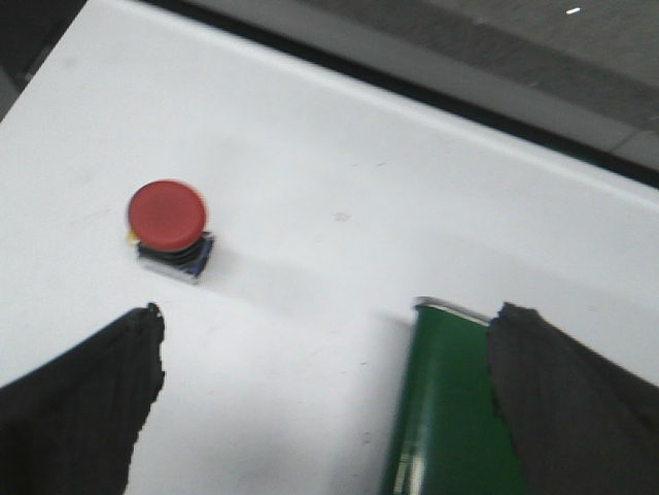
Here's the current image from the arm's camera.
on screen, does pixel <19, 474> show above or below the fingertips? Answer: Below
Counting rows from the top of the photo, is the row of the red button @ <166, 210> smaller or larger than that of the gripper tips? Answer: Smaller
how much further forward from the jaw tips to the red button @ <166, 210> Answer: 142 millimeters
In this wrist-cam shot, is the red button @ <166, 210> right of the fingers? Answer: No
